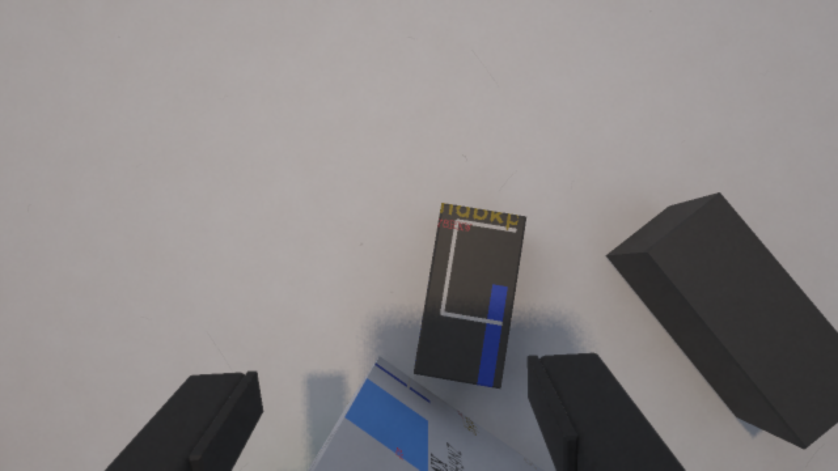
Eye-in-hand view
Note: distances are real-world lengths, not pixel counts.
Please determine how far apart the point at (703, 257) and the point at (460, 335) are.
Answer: 8.5 centimeters.
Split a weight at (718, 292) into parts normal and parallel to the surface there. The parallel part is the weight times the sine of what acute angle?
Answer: 0 degrees.
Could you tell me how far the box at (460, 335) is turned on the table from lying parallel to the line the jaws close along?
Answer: 77 degrees.
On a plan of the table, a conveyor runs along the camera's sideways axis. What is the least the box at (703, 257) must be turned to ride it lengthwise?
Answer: 52 degrees.
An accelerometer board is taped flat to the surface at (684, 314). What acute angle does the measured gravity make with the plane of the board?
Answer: 0 degrees.
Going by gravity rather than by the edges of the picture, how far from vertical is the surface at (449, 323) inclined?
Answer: 90 degrees.
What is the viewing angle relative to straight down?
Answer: 4 degrees.
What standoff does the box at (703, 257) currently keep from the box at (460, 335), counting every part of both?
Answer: 3.9 centimeters.
